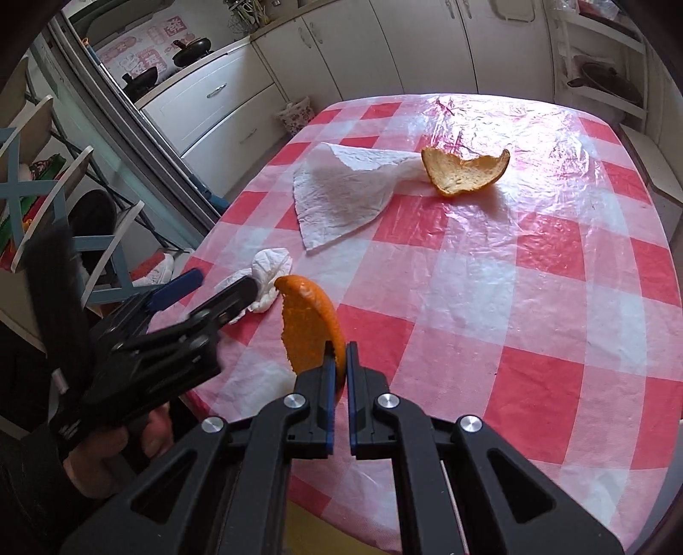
Between the spot at pixel 329,377 and the spot at pixel 394,187, the one that lies farther from the camera is the spot at pixel 394,187.
Given the spot at pixel 346,68 and the spot at pixel 133,289, the farther one from the lens is the spot at pixel 346,68.
The spot at pixel 274,415 appears at a camera distance of 6.8 centimetres.
From where the picture was taken, the spot at pixel 423,395 is about 12.6 centimetres away.
The spot at pixel 326,249 is at a depth of 21.0 centimetres.
The vector from the spot at pixel 326,249 to the spot at pixel 423,395 has a length of 13.3 centimetres.
